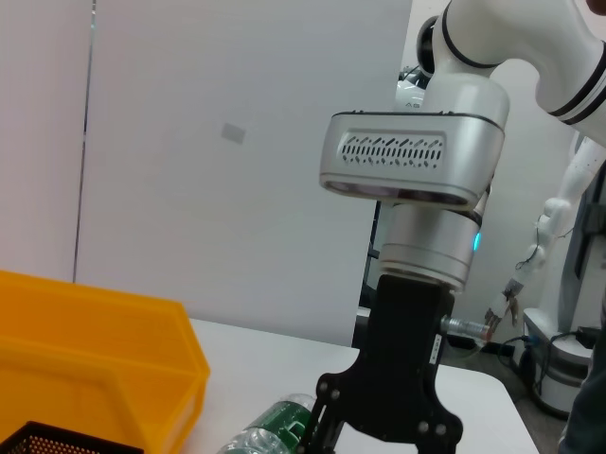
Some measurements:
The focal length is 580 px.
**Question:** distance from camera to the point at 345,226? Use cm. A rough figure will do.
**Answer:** 77

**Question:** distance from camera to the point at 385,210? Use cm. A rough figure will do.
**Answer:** 246

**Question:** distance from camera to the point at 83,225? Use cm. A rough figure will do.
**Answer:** 79

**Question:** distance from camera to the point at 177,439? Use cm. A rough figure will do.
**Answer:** 45

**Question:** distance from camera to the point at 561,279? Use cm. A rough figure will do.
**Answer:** 252

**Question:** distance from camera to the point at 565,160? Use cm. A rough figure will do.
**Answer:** 264

